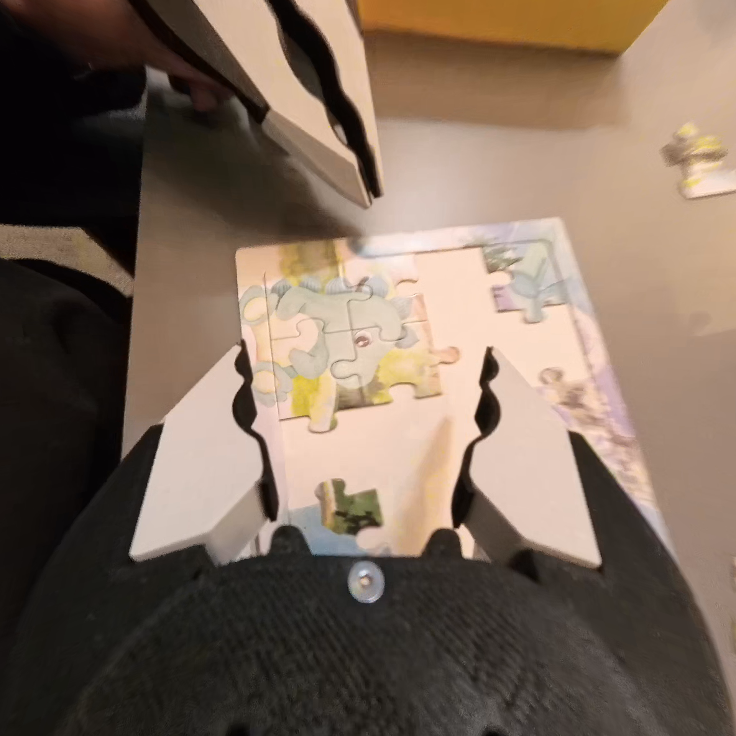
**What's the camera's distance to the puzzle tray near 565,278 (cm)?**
Looks like 20.3 cm.

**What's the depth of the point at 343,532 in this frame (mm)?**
158 mm.

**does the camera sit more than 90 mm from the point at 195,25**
yes

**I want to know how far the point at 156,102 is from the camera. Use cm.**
Depth: 20.8 cm.

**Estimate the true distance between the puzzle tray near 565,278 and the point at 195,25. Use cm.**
That's roughly 22.3 cm.

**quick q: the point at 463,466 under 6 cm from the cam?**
no

